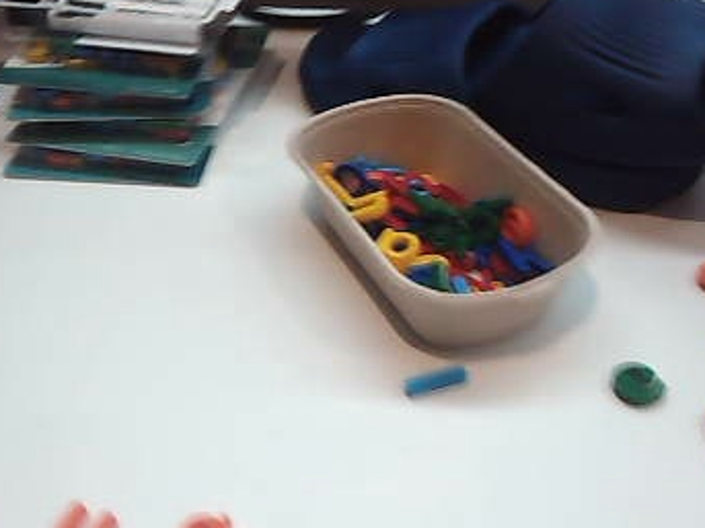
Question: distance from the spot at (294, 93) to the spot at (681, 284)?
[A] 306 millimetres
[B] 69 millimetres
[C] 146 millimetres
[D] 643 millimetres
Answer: [A] 306 millimetres

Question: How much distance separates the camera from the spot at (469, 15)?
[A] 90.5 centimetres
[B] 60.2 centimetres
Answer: [B] 60.2 centimetres

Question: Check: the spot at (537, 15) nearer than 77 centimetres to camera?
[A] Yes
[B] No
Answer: [A] Yes

